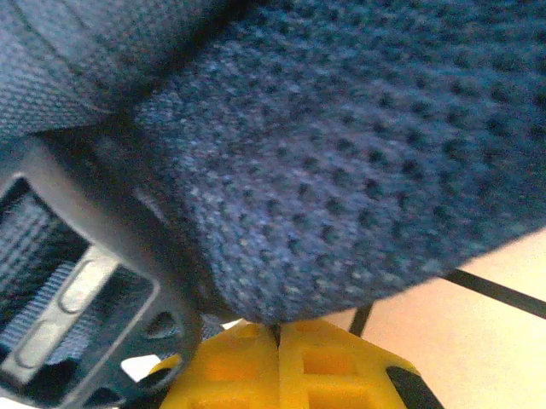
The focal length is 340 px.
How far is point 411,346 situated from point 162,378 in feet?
0.21

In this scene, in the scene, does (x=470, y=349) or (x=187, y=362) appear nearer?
(x=187, y=362)

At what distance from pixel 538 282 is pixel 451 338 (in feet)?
0.08

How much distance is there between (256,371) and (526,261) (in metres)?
0.07

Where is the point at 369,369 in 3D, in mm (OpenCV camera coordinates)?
(18, 30, 61)

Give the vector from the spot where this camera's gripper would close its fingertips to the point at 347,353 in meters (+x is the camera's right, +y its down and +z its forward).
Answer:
(0.013, -0.005, -0.024)

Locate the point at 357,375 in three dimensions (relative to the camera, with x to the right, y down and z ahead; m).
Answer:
(0.016, 0.030, 0.061)

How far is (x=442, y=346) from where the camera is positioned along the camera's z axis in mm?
87

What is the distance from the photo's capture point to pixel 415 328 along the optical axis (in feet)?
0.30

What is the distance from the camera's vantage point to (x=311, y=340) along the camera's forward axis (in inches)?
2.87

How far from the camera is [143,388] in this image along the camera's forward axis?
5.6 cm

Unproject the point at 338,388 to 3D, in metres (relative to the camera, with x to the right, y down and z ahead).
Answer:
(0.011, 0.031, 0.057)

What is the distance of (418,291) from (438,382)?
0.077ft

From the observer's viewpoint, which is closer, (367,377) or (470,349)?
(367,377)

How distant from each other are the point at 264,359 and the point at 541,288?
0.223 ft

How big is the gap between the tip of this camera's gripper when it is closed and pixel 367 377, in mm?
37

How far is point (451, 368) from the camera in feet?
0.28

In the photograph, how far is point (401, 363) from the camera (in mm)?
63

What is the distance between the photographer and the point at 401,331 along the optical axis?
0.09 m

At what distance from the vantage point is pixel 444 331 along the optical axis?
0.286 ft

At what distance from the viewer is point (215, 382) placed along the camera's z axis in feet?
0.19
